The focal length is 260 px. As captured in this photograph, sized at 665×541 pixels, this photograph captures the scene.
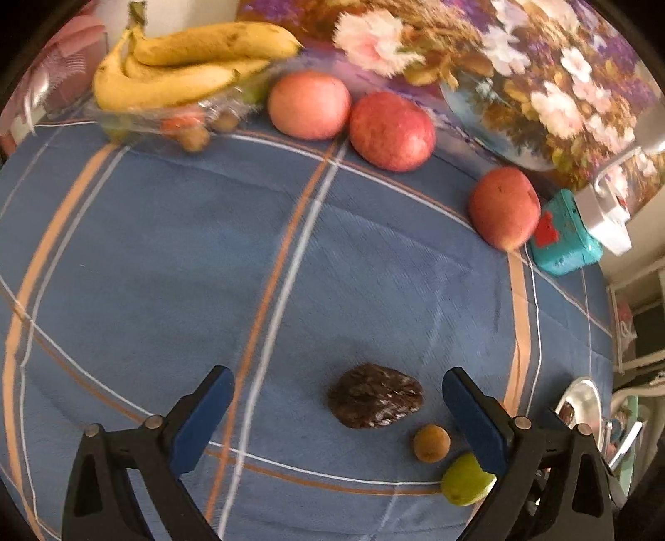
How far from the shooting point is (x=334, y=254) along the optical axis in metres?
0.165

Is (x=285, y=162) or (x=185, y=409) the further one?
(x=285, y=162)

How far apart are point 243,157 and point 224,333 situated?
13.5 centimetres

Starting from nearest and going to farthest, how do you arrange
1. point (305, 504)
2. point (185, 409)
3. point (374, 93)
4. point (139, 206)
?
point (185, 409), point (305, 504), point (139, 206), point (374, 93)

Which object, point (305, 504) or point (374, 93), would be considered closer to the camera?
point (305, 504)

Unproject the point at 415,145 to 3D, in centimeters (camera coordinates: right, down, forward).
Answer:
(6.3, -11.8, 17.3)

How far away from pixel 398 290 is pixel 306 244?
0.224 ft

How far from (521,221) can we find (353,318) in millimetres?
169

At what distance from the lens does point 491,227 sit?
0.193 m

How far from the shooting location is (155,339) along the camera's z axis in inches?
4.79

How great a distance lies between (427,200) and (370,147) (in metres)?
0.068

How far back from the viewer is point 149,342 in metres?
0.120

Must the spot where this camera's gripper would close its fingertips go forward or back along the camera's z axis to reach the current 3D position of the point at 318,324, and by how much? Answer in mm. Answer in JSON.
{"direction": "forward", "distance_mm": 20}

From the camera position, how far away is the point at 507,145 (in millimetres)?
199

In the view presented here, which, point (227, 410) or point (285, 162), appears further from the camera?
point (285, 162)

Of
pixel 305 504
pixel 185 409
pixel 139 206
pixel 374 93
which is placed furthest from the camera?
pixel 374 93

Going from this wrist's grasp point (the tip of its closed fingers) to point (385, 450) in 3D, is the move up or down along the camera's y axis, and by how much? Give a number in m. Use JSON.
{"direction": "down", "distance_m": 0.064}

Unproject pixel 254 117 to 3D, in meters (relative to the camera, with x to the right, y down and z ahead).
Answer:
(-0.075, -0.162, 0.186)

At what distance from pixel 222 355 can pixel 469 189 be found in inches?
10.90

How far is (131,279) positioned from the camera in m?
0.126

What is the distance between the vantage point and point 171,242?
140mm

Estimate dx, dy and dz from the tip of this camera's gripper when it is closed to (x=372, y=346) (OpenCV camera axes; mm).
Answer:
(22, -2, 23)

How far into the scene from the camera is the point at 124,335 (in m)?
0.116

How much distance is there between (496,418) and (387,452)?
9.3 cm

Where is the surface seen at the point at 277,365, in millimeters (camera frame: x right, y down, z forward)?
(-33, 41, 137)

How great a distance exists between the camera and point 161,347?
0.399 feet

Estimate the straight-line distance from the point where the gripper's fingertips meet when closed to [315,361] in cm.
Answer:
1.8
